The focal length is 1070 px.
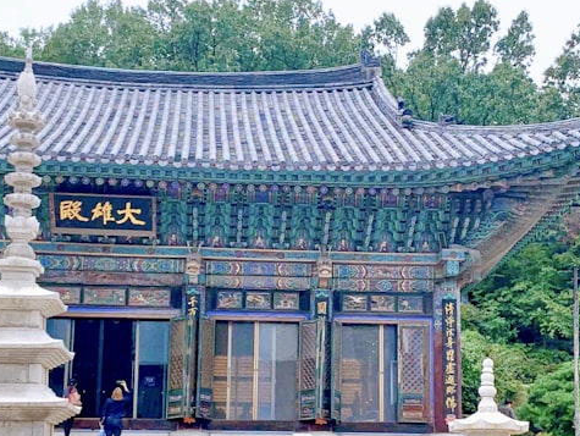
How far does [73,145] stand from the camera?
23.4 meters

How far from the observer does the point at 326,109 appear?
28834 millimetres

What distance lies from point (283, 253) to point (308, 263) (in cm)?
58

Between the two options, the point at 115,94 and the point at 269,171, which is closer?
the point at 269,171

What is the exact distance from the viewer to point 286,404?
2297 centimetres

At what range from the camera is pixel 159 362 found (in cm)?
2305

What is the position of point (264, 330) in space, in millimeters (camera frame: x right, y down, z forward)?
(-562, 2460, 23375)

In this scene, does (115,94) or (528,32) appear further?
(528,32)

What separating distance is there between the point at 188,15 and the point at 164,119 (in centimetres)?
2859

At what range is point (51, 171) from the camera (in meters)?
21.8

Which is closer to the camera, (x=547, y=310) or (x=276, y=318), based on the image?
(x=276, y=318)

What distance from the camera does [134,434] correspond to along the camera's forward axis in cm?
2218

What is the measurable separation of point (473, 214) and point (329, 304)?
3.72m

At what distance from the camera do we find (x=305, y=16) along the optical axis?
58.7m

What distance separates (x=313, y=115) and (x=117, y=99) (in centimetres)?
531

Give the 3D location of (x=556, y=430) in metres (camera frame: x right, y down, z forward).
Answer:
(8.84, 7.10, 36.39)

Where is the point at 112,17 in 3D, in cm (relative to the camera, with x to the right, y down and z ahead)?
(-954, -1079, 5746)

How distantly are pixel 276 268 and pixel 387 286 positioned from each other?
2.45 metres

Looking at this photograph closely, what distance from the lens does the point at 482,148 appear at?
23.5 meters

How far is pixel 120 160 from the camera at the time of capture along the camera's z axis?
855 inches

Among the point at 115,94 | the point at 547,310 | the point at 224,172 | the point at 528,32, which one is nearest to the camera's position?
the point at 224,172

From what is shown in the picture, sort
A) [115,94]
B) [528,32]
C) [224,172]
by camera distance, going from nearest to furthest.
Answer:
[224,172], [115,94], [528,32]

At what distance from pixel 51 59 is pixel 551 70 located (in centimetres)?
2669
